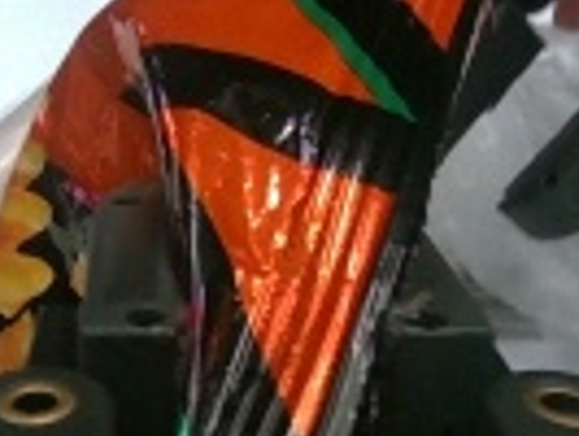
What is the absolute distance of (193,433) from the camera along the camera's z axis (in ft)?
0.261

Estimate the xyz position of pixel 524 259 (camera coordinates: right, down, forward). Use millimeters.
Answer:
(70, 13, 301)

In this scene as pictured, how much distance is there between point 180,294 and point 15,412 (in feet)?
0.065

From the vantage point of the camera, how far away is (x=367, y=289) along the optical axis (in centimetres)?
8.6

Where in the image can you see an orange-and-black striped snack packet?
(302,141)

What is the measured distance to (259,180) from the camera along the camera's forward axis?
9.2 centimetres

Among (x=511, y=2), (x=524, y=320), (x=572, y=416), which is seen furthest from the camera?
(x=524, y=320)

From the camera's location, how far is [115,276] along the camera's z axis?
0.085 metres

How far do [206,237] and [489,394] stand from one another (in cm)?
2.9

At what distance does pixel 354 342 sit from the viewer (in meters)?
0.084

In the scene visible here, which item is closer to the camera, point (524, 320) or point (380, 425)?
point (380, 425)

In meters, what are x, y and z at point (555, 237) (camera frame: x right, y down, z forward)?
(0.057, 0.004, 0.218)

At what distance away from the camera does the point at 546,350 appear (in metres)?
0.284

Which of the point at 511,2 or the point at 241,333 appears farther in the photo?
the point at 511,2

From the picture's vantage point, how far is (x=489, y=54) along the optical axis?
0.778 ft

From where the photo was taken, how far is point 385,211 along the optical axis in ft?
0.296
